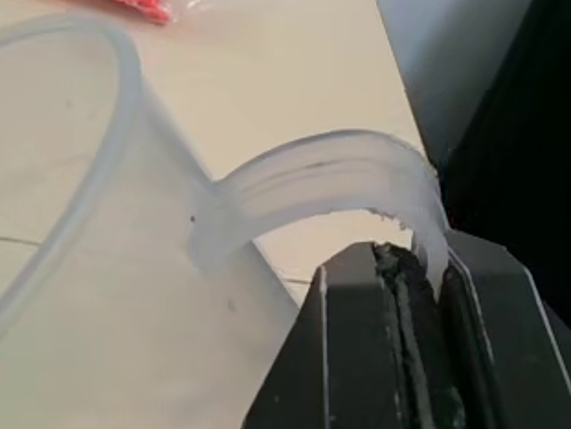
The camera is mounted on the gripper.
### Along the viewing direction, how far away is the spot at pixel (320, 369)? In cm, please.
6.2 cm

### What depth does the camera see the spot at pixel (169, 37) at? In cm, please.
48.1 cm

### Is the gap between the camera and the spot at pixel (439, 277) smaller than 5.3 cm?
no

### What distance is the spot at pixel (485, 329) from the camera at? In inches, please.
2.5 in

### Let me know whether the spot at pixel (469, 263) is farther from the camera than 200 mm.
no

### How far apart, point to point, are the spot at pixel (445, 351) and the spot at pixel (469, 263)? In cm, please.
1.1 cm

